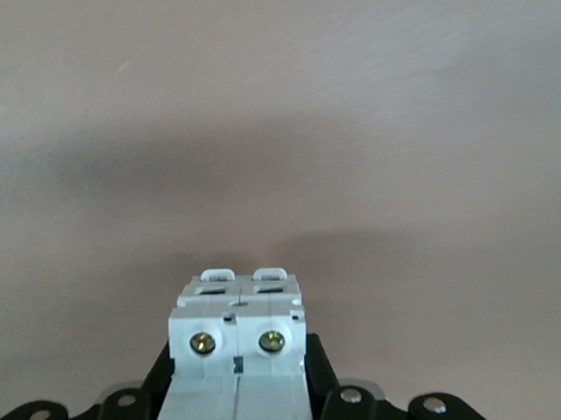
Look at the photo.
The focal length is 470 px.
Question: Tell me how far it is between the white-grey circuit breaker at (236,342) and the spot at pixel (559,261).
a: 28.7 cm
b: 14.6 cm
c: 3.8 cm
d: 7.4 cm
Answer: b

Question: Tell me how far it is between the spot at pixel (204,310) and the spot at pixel (530,64).
a: 7.9 cm
b: 15.4 cm
c: 29.9 cm
Answer: b

Question: Tell me how far it is between the spot at pixel (545,171) and the spot at pixel (293,331).
a: 8.5 cm
b: 12.9 cm
Answer: b

Question: Tell me how far it is between the spot at pixel (386,255) and the spot at pixel (71,318).
a: 63.9 cm
b: 13.9 cm
c: 29.8 cm
Answer: b

Question: Which one is more in the foreground, the spot at pixel (386,255) or the white-grey circuit breaker at (236,342)?
a: the spot at pixel (386,255)
b: the white-grey circuit breaker at (236,342)
Answer: b

Question: Checking: how far is the spot at pixel (530,64) from my camera right now?
a: 52.4 cm
b: 89.7 cm
c: 30.6 cm
d: 17.9 cm
Answer: d

Question: Which is the more distant of the spot at pixel (545,171) and the spot at pixel (204,310)?
a: the spot at pixel (204,310)
b: the spot at pixel (545,171)
Answer: b

Question: Estimate the distance from the camera to the spot at pixel (293,331).
a: 6.7 cm
b: 3.5 cm
c: 12.9 cm
d: 1.8 cm
Answer: c

